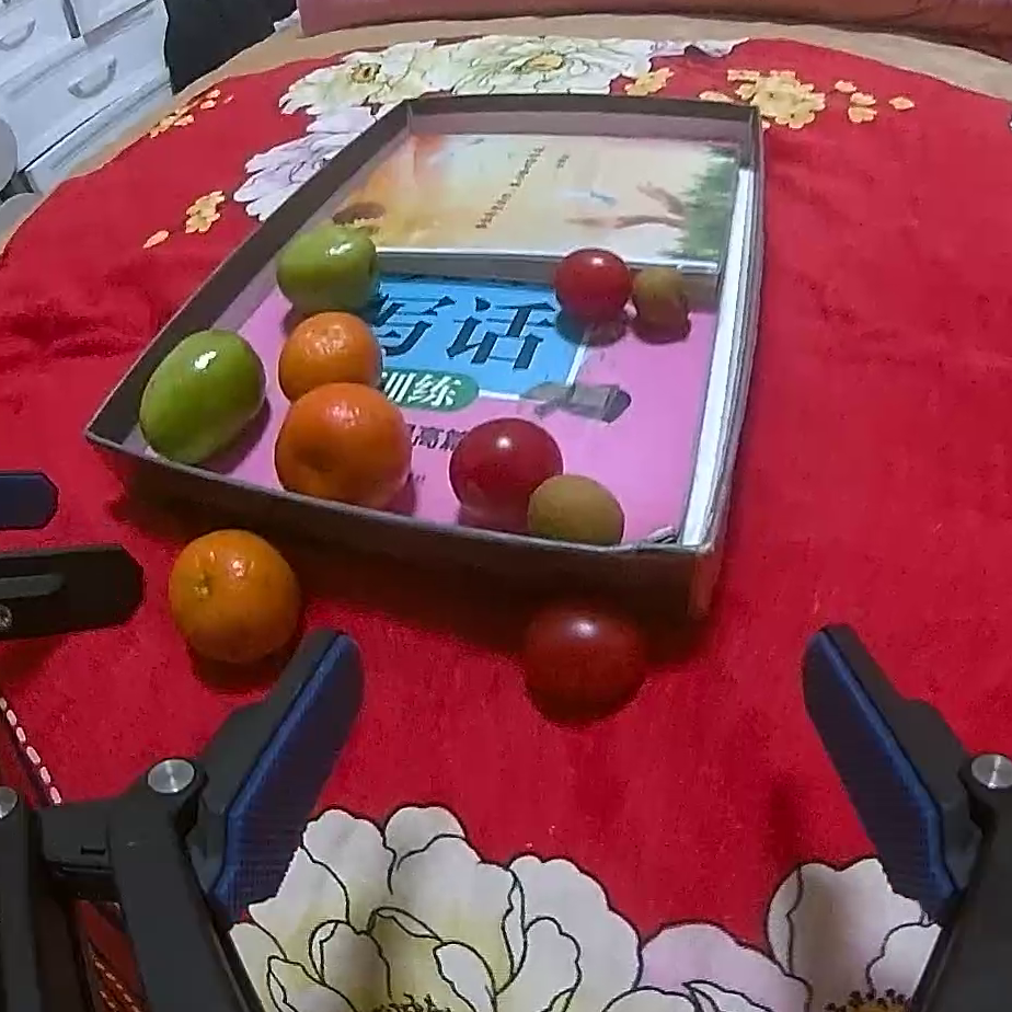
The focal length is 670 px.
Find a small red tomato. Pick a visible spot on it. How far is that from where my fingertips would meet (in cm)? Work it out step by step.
Where the fingertips would meet: at (593, 640), depth: about 12.9 cm
Small red tomato: at (585, 653), depth: about 16.1 cm
Forward = object depth - fingertip depth = 16.1 - 12.9 = 3.2 cm
Right of the fingertips: about -0.2 cm
Down from the fingertips: about 1.2 cm
Distance = sqrt(forward^2 + right^2 + down^2) = sqrt(3.2^2 + (-0.2)^2 + 1.2^2) = 3.4 cm
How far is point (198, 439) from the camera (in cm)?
20.9
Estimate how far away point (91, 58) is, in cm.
97.3
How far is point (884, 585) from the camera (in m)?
0.17
